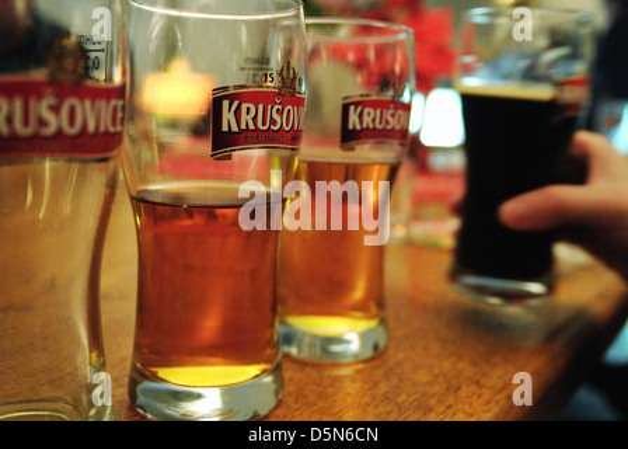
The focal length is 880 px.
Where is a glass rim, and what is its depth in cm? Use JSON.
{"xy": [538, 10], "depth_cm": 50.7}
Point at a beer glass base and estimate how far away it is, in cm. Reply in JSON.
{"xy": [206, 397], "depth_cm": 35.6}
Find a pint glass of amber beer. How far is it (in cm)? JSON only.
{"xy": [345, 190], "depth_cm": 41.9}
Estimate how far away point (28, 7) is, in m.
0.297
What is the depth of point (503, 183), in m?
0.519
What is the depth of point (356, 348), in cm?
42.1
